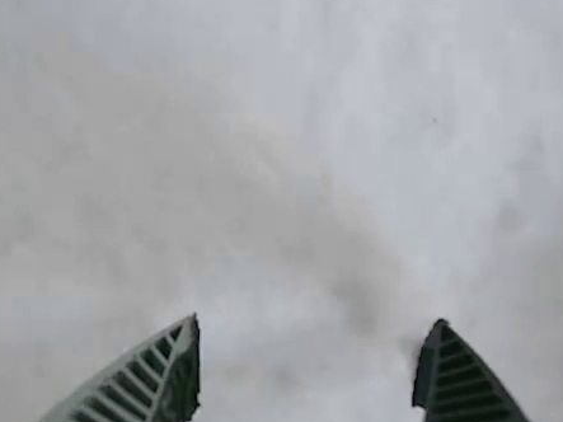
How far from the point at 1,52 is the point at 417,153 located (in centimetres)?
9.3

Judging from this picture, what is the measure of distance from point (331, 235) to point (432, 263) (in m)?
0.024

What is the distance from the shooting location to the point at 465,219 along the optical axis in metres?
0.132

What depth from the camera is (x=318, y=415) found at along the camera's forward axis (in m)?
0.140

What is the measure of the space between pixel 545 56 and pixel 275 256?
7.1 cm

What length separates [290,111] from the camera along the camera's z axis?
4.99 inches

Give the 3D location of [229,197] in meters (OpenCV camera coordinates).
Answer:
(-0.012, -0.003, 0.130)

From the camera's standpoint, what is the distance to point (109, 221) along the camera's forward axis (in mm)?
129

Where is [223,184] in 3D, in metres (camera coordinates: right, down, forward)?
(-0.013, -0.006, 0.129)

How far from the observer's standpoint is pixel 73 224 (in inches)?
5.09

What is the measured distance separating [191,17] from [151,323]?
0.229 ft

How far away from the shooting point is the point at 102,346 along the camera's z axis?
135 millimetres

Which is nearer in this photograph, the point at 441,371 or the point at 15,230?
the point at 441,371

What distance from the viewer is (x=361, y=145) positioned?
0.129 meters

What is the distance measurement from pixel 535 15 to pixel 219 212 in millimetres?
78

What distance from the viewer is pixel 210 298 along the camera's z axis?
13.3 cm

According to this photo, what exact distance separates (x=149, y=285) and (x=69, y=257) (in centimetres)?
2.0

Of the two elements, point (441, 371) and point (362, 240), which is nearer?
point (441, 371)

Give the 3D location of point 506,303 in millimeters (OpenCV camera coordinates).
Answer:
(51, 21, 136)

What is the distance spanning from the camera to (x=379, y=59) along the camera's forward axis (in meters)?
0.126

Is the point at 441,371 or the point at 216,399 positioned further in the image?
the point at 216,399
